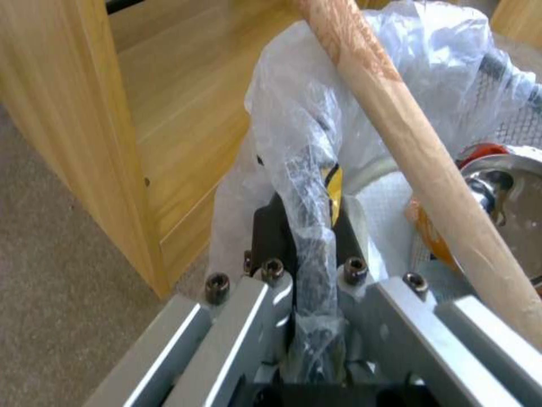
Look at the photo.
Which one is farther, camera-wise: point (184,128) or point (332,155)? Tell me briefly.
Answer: Probably point (184,128).
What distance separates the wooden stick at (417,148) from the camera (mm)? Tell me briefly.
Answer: Close to 123 mm.
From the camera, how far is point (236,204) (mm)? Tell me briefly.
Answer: Looks like 167 mm.
